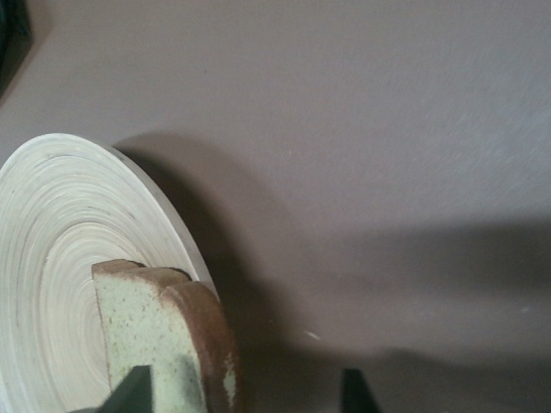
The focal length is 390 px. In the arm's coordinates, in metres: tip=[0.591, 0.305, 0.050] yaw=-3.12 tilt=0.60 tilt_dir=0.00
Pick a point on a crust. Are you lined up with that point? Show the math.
Crust: at (215, 381)
Where the gripper would land, going straight down: (310, 345)
Gap right in the picture: about -0.011 m
Gap up in the picture: about 0.001 m
Picture right, in the arm's axes = (cos(yaw), sin(yaw)) = (cos(-3.12), sin(-3.12)) = (-1.000, -0.022)
Picture up, in the arm's axes = (-sin(yaw), cos(yaw)) = (0.022, -1.000)
Move = gap right * picture right + gap up * picture up = -0.011 * (-1.000, -0.022) + 0.001 * (0.022, -1.000) = (0.011, -0.001) m
Goal = tip + move = (0.591, 0.305) + (0.011, -0.001) = (0.602, 0.304) m
Distance to move = sqrt(0.011^2 + (-0.001)^2) = 0.011 m
Lined up (within 0.02 m)? 0.011 < 0.02, so yes
